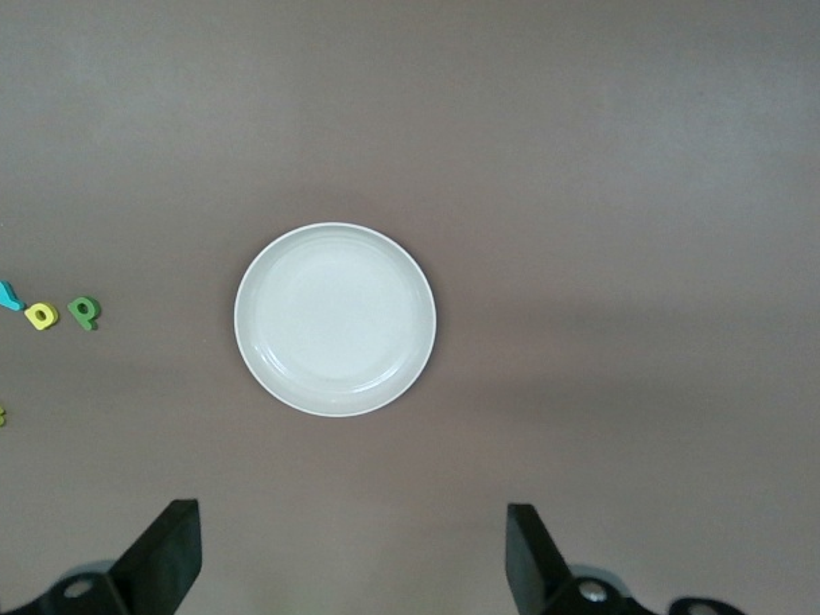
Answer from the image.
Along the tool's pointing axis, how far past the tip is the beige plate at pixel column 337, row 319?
37.8 cm or so.
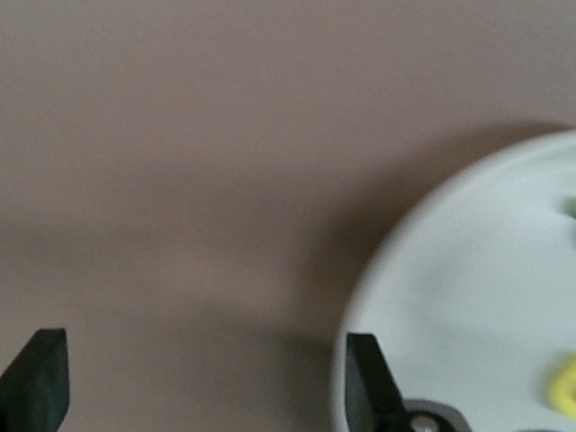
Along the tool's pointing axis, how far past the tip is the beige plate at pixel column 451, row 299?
8.4 cm or so.
